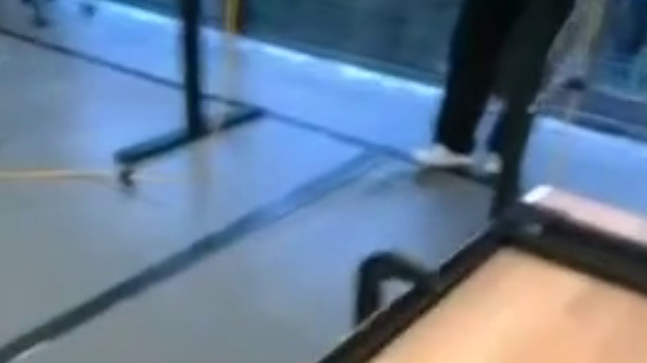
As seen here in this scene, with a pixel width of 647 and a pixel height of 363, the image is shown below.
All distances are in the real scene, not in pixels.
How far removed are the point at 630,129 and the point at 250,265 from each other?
165.8 centimetres

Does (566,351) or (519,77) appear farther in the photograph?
(519,77)

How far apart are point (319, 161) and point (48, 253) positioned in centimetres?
114.1

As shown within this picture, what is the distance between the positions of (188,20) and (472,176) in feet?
4.10

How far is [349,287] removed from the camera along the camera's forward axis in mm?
2462

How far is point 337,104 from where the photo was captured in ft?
12.49

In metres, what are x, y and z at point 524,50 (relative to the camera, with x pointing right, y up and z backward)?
(0.539, 0.345, -2.151)

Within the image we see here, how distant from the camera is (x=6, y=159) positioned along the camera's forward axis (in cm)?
319.6

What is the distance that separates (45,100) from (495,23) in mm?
2176

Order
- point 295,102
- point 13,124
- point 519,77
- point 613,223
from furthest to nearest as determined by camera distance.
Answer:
point 295,102 → point 13,124 → point 519,77 → point 613,223

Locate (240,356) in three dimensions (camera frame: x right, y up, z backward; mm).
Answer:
(-218, -469, -2120)

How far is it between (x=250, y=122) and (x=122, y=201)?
33.96 inches

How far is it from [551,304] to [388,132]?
2847 mm

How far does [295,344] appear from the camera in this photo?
2185mm

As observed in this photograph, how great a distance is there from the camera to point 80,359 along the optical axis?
210.4cm

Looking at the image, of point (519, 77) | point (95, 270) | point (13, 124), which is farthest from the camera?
point (13, 124)

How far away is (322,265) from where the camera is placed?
256.3cm

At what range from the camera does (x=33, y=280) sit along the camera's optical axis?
7.987 ft

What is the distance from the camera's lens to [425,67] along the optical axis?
3.82m

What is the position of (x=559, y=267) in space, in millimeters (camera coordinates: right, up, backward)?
(237, -86, -781)

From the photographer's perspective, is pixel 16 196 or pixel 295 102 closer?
pixel 16 196

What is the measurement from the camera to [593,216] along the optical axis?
0.86 meters

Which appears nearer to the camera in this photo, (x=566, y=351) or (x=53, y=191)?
(x=566, y=351)
